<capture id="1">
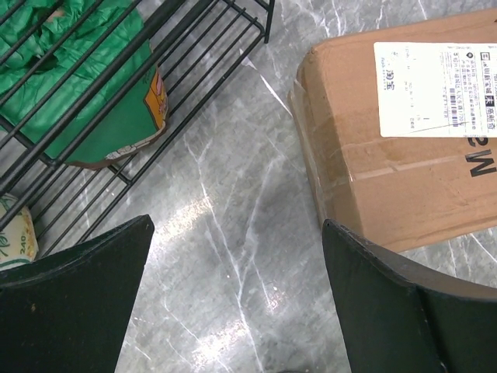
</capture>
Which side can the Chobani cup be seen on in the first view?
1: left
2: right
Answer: 1
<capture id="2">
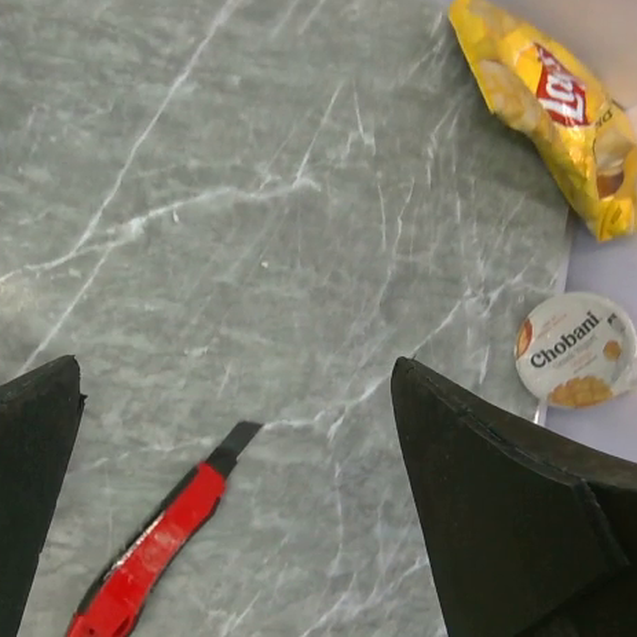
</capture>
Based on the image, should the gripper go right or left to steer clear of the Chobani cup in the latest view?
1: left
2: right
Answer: 1
